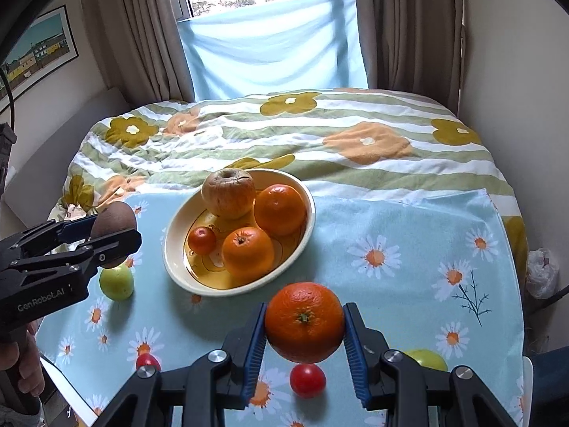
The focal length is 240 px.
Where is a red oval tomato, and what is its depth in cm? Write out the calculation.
Location: (202, 240)
Endpoints: (201, 226), (201, 255)
Size in the image = 255 - 226 = 29 px
Physical size: about 3.5 cm
Depth = focal length * physical size / size in the image = 240 * 3.5 / 29 = 29.0 cm
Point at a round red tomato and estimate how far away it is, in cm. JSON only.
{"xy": [307, 379], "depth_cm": 18.2}
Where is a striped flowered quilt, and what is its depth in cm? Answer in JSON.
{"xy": [349, 142], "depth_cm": 72.6}
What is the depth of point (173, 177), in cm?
77.7
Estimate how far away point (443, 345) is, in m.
0.20
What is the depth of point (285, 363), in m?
0.22
